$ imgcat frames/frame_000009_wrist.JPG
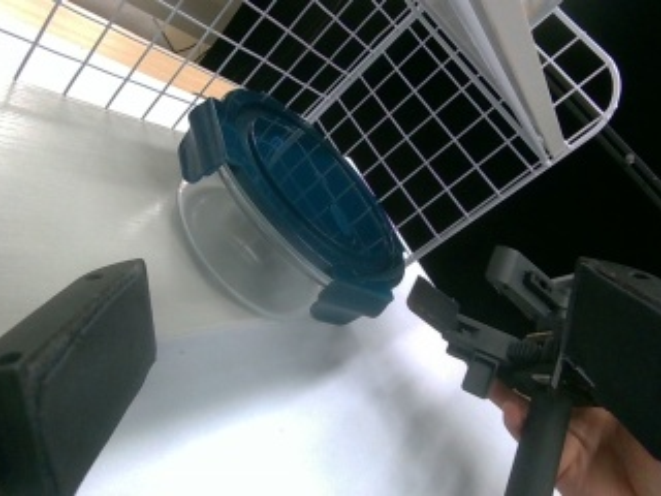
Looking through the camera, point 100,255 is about 20.4 centimeters away.
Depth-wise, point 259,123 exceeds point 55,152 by 4.1 centimeters.
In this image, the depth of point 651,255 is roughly 108.7 centimeters.
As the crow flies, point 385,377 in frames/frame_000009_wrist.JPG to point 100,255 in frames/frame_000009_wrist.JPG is 23.7 centimeters.
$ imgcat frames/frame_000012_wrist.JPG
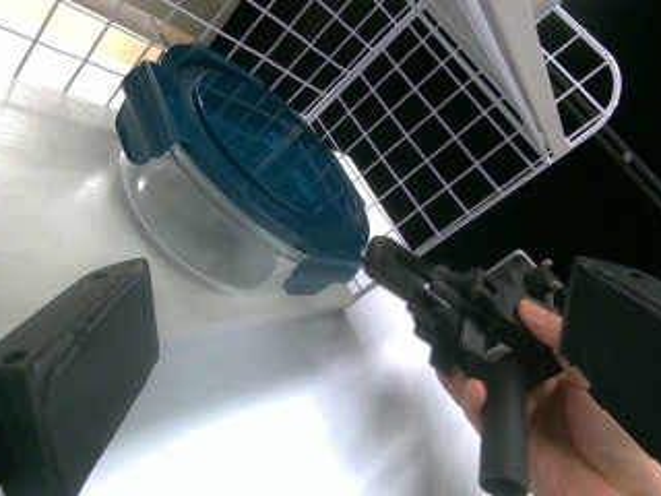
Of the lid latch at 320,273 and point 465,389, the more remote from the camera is point 465,389.
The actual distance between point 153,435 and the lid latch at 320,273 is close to 11.7 centimeters.
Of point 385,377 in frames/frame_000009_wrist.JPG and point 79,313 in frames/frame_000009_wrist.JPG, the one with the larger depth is point 385,377 in frames/frame_000009_wrist.JPG.
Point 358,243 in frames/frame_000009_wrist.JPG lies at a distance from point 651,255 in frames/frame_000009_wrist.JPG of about 110.8 centimeters.
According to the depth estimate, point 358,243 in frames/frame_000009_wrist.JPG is 27.0 centimeters from the camera.
